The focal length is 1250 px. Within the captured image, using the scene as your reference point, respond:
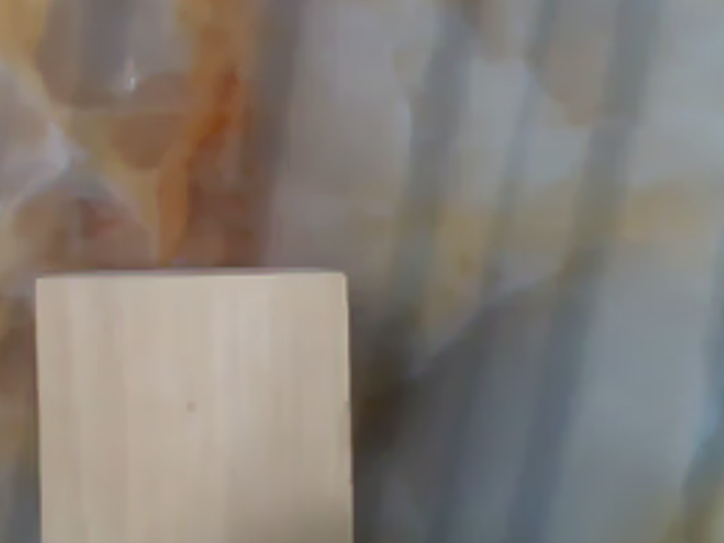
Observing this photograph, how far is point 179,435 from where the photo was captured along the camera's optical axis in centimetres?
19.7

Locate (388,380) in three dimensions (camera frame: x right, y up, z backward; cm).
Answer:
(0.6, -2.6, -30.3)

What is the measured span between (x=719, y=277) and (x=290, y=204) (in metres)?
0.10

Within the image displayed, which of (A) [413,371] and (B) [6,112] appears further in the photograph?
(A) [413,371]

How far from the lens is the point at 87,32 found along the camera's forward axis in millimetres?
278

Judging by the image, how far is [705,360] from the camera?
31.3cm

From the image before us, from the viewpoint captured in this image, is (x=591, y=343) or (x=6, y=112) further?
(x=591, y=343)

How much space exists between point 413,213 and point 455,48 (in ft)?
0.13

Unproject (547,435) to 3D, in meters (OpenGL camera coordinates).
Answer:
(0.044, -0.039, -0.311)

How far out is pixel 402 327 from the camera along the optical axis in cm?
30.1

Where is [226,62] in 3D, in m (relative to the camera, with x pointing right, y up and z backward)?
(-0.031, 0.048, -0.284)

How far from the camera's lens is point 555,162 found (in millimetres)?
299

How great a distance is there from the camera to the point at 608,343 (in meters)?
0.31

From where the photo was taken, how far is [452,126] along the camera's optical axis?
0.29 meters

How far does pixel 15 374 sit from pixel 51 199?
0.04 meters

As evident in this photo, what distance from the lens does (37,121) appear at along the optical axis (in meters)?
0.28

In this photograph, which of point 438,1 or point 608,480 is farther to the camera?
point 608,480

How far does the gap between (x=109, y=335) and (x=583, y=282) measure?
0.14 meters

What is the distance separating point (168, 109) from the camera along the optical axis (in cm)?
28.4

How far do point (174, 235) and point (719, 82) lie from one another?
0.427ft
